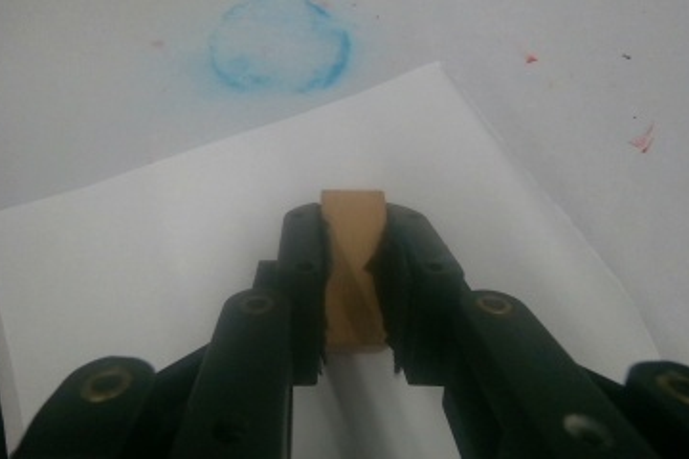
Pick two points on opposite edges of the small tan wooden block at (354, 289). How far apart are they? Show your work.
Physical size ≈ 3.5 cm
Edge pixels: (354, 190), (354, 350)
Size in the image = 350 - 190 = 160 px
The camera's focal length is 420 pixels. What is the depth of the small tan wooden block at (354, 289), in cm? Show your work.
Distance = focal length * physical size / size in the image = 420 * 3.5 / 160 = 9.2 cm
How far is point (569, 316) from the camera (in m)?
0.11
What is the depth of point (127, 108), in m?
0.14
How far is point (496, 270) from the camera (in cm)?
11.3
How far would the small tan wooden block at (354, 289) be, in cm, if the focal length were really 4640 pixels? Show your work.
Distance = focal length * physical size / size in the image = 4640 * 3.5 / 160 = 101.5 cm
